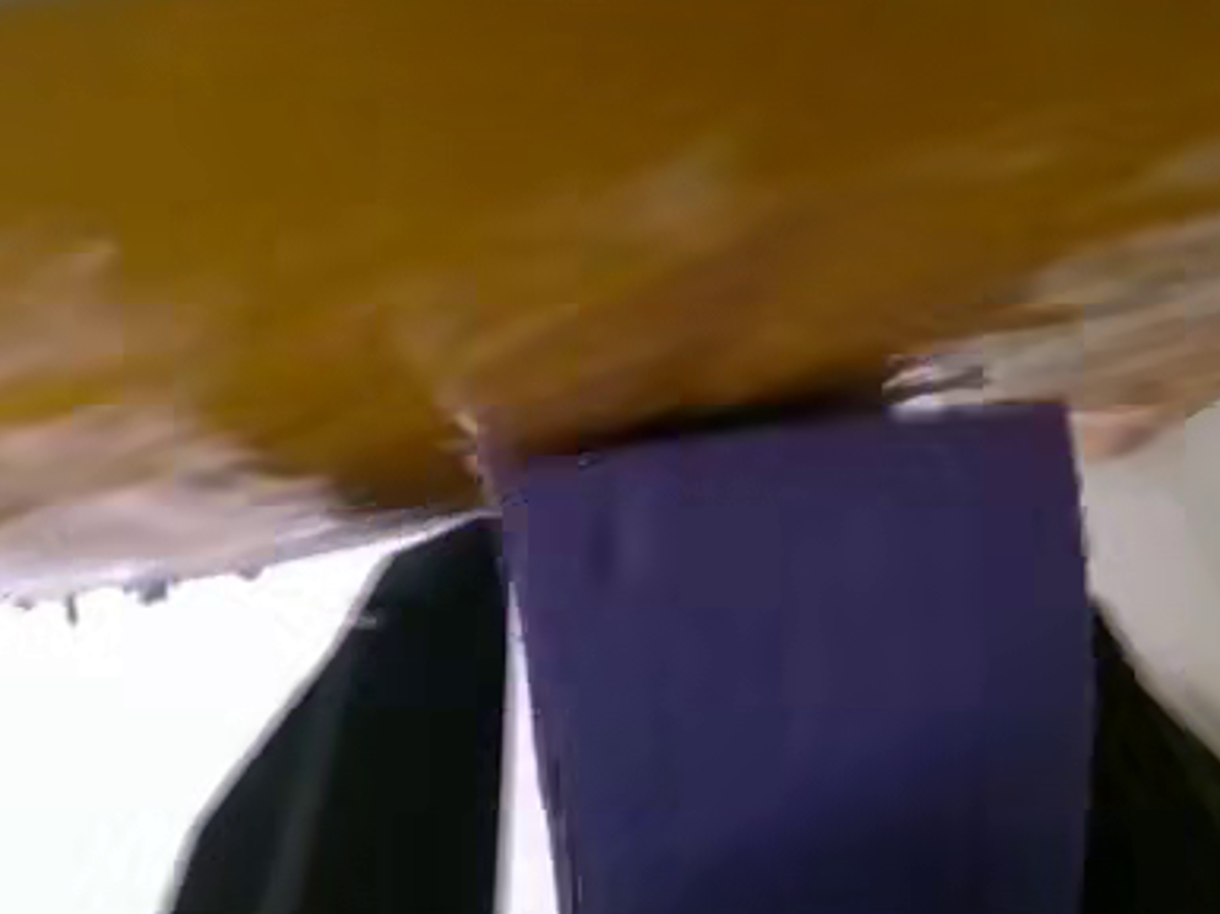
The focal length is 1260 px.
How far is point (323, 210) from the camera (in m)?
0.05
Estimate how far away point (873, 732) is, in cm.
6.2
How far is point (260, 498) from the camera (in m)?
0.08
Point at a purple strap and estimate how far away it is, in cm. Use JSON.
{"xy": [807, 637], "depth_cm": 6.2}
